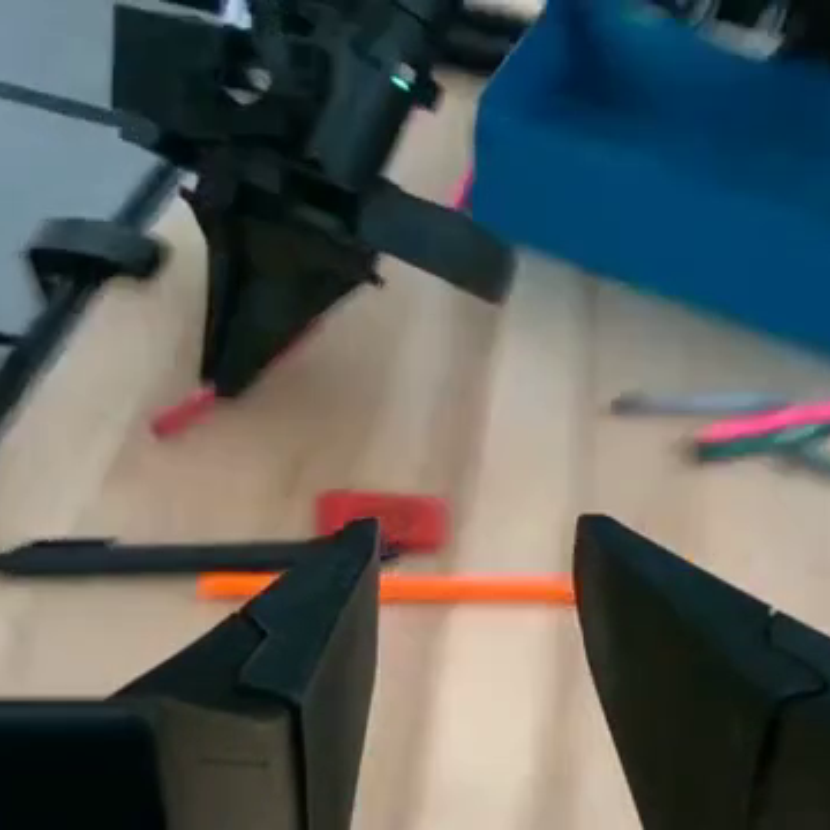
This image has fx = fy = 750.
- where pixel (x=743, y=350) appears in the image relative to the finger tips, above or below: above
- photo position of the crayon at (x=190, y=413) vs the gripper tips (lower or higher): higher
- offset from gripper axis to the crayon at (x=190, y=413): left by 9.9 cm; down by 5.0 cm
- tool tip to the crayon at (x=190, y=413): 22.1 cm
